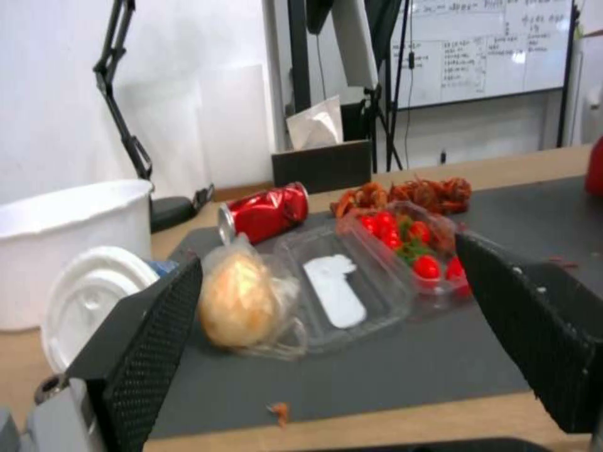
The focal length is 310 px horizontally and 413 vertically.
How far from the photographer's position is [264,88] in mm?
721

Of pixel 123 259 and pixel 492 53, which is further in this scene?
pixel 492 53

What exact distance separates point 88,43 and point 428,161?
8.747 feet

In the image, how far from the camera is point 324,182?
70.3 centimetres

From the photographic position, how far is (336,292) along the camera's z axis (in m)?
0.325

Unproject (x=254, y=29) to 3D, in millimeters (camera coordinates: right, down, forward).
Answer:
(-106, -355, 722)

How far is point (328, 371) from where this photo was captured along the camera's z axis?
0.776 ft

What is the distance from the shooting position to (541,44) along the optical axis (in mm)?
2416

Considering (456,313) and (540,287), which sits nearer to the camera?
(540,287)

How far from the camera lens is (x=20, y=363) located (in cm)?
30.2

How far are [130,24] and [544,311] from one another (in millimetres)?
869

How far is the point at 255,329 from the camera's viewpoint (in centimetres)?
26.1

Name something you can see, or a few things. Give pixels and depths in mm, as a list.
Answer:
- can [264, 212]: 475 mm
- cup [95, 295]: 223 mm
- bun [238, 299]: 261 mm

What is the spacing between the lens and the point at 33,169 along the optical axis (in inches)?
30.59

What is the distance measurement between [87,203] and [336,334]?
0.457 metres

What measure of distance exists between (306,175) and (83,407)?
25.38 inches

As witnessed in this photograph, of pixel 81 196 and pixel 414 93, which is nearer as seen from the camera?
pixel 81 196

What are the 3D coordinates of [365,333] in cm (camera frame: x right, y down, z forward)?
(5.7, 6.7, 26.2)
